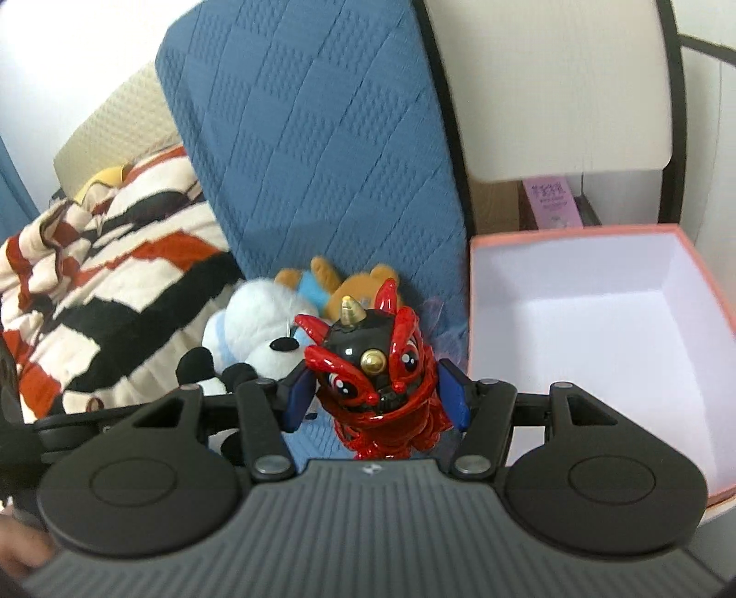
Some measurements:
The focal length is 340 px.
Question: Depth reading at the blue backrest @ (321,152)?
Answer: 36.7cm

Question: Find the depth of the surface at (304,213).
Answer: 43.0cm

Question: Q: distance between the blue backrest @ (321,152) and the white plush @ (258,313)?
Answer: 20.4cm

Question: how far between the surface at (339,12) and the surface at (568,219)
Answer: 88.7cm

